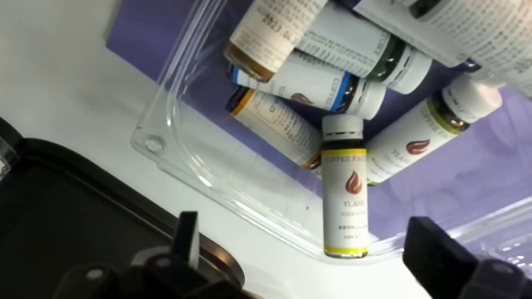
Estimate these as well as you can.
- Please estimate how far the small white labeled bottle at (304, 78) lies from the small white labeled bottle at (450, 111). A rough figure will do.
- ~3 in.
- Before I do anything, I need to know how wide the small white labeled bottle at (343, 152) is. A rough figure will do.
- ~1 in.
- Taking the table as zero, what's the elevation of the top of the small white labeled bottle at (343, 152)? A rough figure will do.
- ~3 in.
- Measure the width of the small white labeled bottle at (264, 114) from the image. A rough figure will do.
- ~1 in.
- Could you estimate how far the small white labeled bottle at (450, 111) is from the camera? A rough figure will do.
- ~7 in.
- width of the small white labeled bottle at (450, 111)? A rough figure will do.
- ~1 in.
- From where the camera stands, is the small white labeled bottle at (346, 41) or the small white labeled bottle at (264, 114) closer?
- The small white labeled bottle at (346, 41).
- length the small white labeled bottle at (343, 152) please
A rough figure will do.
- ~3 in.
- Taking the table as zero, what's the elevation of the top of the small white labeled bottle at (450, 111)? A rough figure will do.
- ~1 in.
